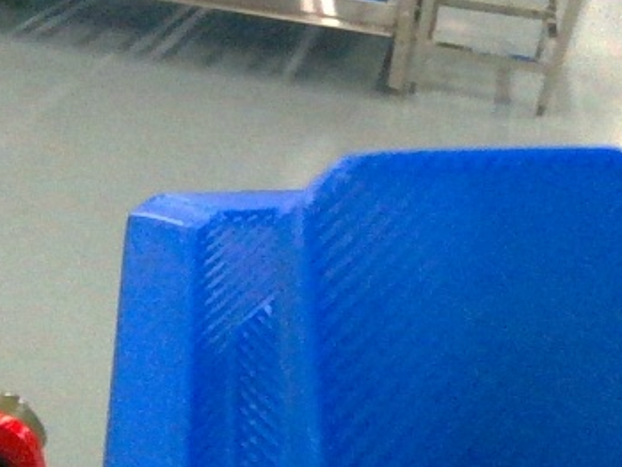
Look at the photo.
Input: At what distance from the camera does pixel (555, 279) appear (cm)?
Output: Roughly 6.2 cm.
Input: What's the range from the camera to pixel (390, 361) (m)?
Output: Its depth is about 0.058 m.
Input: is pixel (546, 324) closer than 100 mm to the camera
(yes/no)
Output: yes
